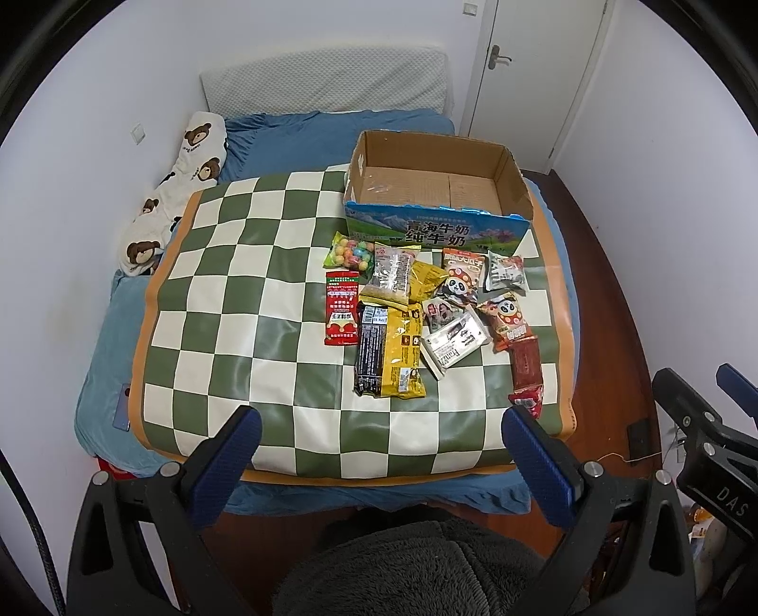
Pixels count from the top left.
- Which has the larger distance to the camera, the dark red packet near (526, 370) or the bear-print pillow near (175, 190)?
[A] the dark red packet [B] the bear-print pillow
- [B]
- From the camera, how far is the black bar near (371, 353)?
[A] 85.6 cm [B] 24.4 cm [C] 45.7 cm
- [C]
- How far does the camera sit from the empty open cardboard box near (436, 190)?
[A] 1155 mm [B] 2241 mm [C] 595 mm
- [C]
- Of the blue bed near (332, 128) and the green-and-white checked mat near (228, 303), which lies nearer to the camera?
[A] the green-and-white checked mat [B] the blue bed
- [A]
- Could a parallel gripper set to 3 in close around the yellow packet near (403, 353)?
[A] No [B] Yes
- [A]
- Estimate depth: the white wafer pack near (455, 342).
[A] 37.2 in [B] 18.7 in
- [B]
